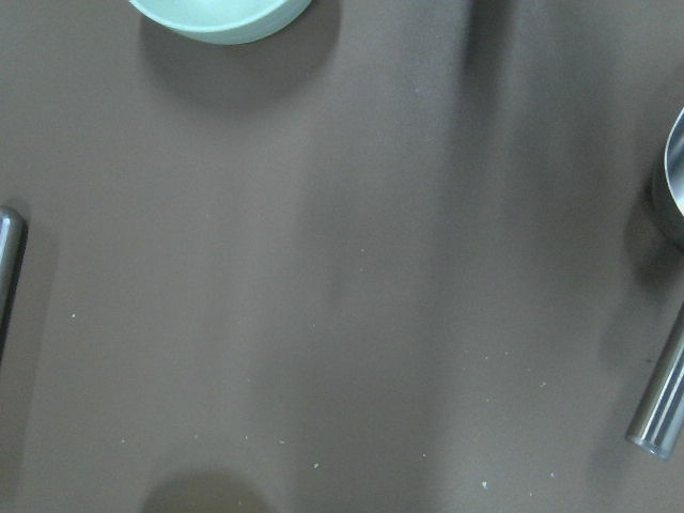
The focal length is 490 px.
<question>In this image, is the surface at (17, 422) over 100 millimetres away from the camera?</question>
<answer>yes</answer>
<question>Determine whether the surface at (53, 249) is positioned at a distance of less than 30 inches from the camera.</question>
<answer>yes</answer>
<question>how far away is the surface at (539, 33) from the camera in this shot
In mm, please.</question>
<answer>287</answer>
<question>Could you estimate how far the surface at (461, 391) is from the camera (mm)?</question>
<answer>282</answer>
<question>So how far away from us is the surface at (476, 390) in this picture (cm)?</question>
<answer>28.1</answer>
